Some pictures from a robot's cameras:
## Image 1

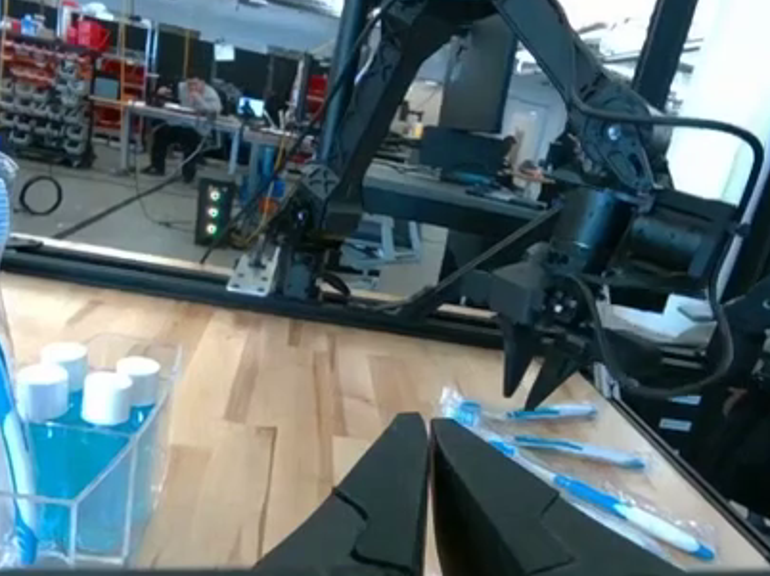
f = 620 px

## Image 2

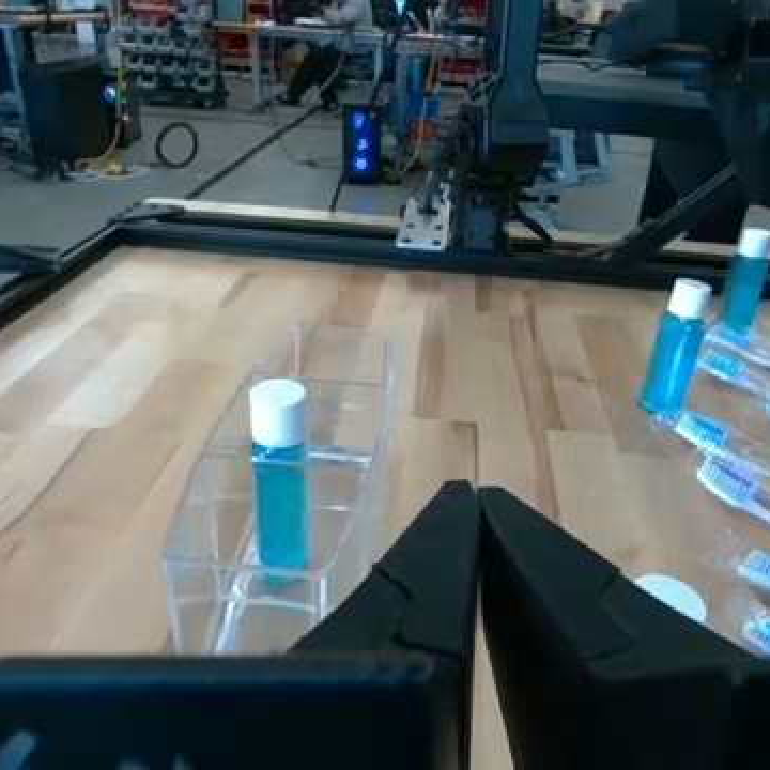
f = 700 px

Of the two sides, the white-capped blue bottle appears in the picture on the right.
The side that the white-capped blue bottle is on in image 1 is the left.
